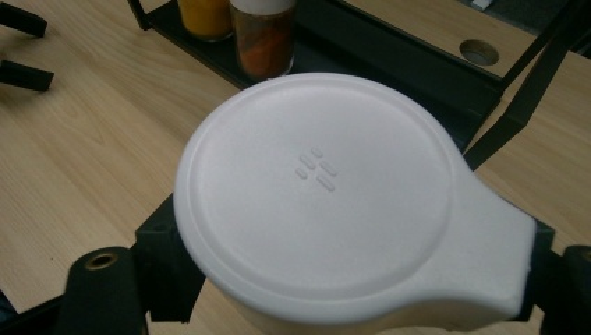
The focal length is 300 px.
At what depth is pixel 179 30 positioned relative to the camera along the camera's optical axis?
0.36 meters

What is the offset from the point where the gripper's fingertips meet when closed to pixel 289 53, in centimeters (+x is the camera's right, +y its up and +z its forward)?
(-1.5, 12.0, 19.1)

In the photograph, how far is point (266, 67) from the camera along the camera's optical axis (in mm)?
301

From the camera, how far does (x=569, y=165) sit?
30.3 centimetres

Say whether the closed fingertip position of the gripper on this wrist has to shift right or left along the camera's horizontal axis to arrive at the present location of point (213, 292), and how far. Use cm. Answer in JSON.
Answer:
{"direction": "left", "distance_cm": 7.1}

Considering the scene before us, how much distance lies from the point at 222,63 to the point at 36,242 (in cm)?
23.8

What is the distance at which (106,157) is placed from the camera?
288 millimetres

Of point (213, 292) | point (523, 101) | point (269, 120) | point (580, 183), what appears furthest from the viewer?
point (580, 183)

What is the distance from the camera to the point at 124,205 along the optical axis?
0.27m

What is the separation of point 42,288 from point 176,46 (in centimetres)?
28.1

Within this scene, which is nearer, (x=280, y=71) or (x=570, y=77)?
(x=280, y=71)

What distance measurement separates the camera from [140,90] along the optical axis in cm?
33.2

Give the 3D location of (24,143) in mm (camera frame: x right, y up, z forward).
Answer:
(-263, 24, 293)

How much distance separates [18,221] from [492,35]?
567 mm

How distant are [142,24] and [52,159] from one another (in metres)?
0.20

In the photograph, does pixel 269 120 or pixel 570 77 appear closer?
pixel 269 120

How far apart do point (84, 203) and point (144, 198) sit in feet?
0.17

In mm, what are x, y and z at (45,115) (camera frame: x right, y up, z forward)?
(-258, 54, 310)

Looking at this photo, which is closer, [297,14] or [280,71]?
[280,71]

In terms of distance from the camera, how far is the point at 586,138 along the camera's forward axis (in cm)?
32.1

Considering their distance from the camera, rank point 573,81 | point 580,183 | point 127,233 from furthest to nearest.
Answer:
1. point 573,81
2. point 580,183
3. point 127,233

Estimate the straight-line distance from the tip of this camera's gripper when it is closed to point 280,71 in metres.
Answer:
0.23

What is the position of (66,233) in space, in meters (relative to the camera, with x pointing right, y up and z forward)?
(-0.191, -0.055, 0.250)

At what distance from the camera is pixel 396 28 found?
1.234 feet

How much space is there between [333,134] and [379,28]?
1.228 feet

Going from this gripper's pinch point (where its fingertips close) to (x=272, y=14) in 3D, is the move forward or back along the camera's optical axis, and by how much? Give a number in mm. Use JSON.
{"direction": "forward", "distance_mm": 139}

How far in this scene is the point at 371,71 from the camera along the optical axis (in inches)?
13.44
